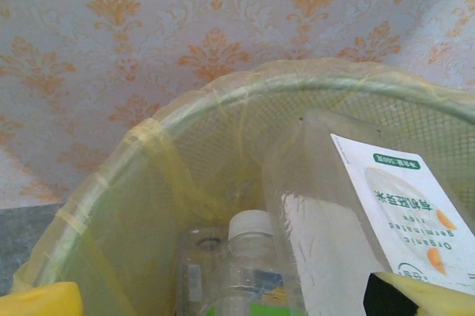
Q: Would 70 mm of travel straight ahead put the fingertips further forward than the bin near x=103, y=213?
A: yep
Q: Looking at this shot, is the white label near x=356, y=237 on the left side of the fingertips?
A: nope
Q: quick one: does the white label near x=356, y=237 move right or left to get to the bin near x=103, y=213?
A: left
